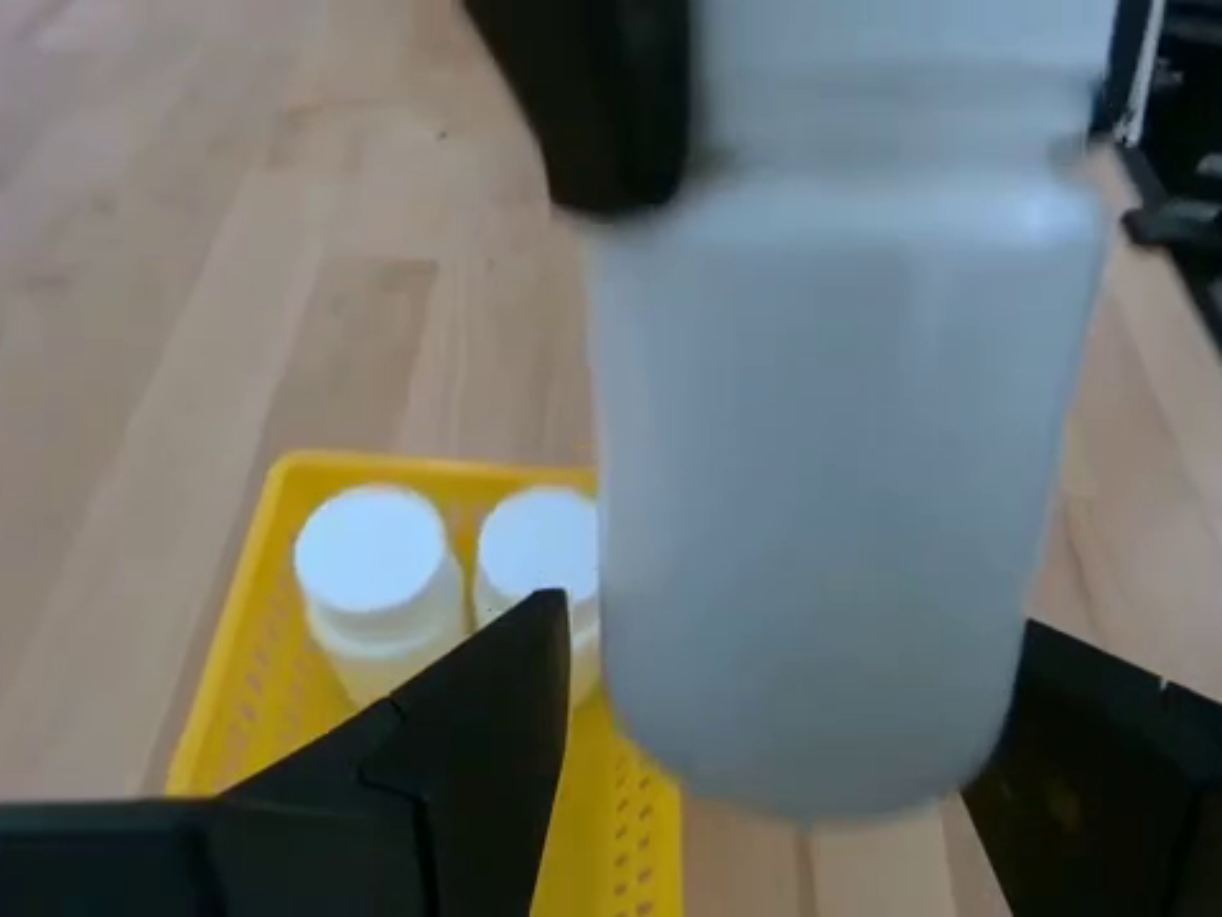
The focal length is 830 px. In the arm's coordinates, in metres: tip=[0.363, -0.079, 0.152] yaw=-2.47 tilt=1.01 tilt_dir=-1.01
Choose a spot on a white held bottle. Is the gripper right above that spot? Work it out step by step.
White held bottle: at (846, 436)
Going straight down, the gripper lands at: (737, 611)
Gap right in the image: about -0.007 m (as if seen from straight overhead; perspective puts the point's pixel right of the landing spot)
Gap up in the image: about -0.016 m (as if seen from straight overhead; perspective puts the point's pixel above the landing spot)
Image right, in the arm's axes = (cos(yaw), sin(yaw)) = (cos(-2.47), sin(-2.47)) = (-0.783, -0.622)
Image up, in the arm's axes = (-sin(yaw), cos(yaw)) = (0.622, -0.783)
Move = gap right * image right + gap up * image up = -0.007 * (-0.783, -0.622) + (-0.016) * (0.622, -0.783) = (-0.004, 0.017) m
New position = tip + move = (0.363, -0.079) + (-0.004, 0.017) = (0.359, -0.062) m
Length of the move = sqrt((-0.004)^2 + 0.017^2) = 0.017 m
Lined up (within 0.02 m)? 0.017 < 0.02, so yes
